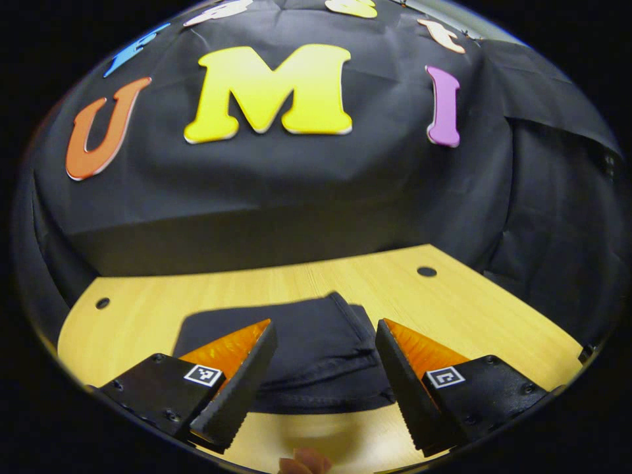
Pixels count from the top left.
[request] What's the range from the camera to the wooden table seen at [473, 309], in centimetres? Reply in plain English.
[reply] Relative to the camera, the wooden table seen at [473, 309] sits at a depth of 30.7 centimetres.
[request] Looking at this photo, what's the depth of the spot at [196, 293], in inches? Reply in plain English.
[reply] Relative to the camera, the spot at [196, 293] sits at a depth of 13.9 inches.
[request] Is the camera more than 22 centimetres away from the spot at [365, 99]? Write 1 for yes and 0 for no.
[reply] 1
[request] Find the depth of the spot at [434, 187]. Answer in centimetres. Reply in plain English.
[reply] In this image, the depth of the spot at [434, 187] is roughly 47.5 centimetres.
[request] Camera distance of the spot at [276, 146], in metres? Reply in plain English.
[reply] The camera is separated from the spot at [276, 146] by 0.347 metres.
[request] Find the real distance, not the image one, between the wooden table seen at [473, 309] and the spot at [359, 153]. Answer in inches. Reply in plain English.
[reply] The vector from the wooden table seen at [473, 309] to the spot at [359, 153] has a length of 16.9 inches.
